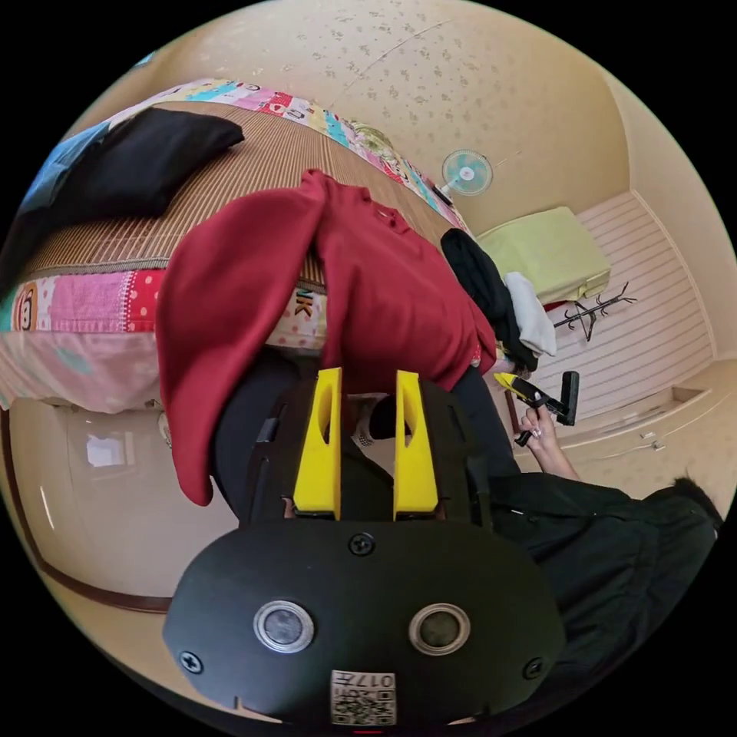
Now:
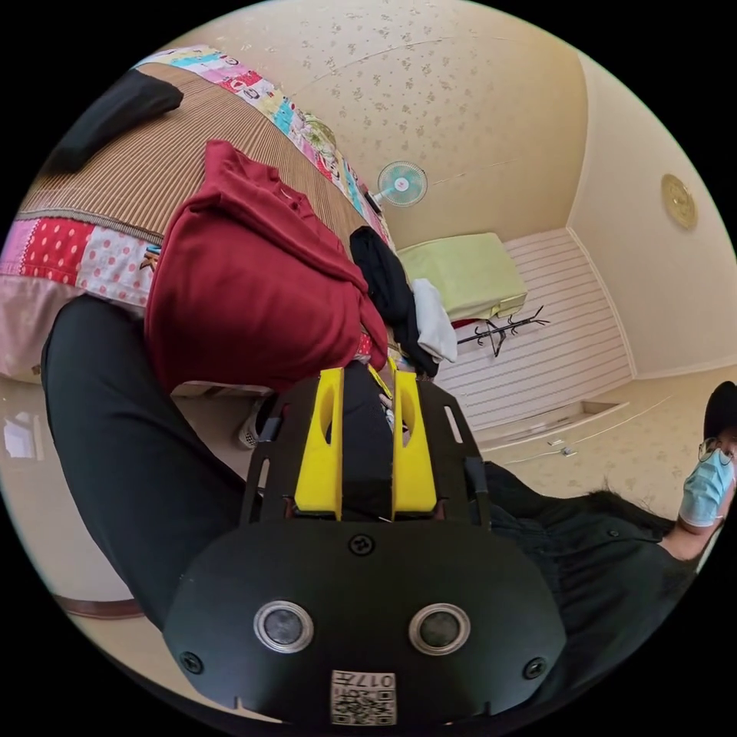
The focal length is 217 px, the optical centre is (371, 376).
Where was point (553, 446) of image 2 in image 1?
[645, 439]
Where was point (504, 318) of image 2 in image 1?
[591, 298]
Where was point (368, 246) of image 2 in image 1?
[461, 249]
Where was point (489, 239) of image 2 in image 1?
[562, 214]
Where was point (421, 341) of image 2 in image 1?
[522, 337]
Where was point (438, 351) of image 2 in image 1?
[539, 346]
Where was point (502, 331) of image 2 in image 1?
[592, 312]
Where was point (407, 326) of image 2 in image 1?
[508, 324]
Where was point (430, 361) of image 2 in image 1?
[530, 356]
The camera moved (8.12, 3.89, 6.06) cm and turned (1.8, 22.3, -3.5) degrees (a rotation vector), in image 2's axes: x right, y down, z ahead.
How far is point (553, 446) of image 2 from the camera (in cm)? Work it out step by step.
Match in image 1: (645, 439)
Lens distortion: too large to triangulate
Depth by eye ≈ 107.8 cm
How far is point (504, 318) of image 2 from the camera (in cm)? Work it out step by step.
Match in image 1: (591, 298)
Lens distortion: too large to triangulate
Depth by eye ≈ 225.3 cm
